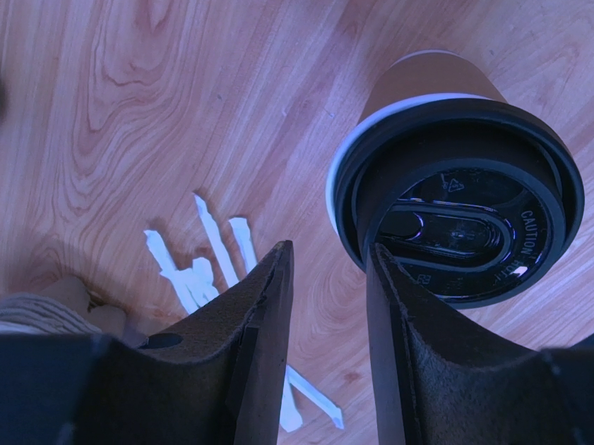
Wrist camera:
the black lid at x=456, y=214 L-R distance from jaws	4.2 cm to the right
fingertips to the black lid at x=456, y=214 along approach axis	1.4 cm
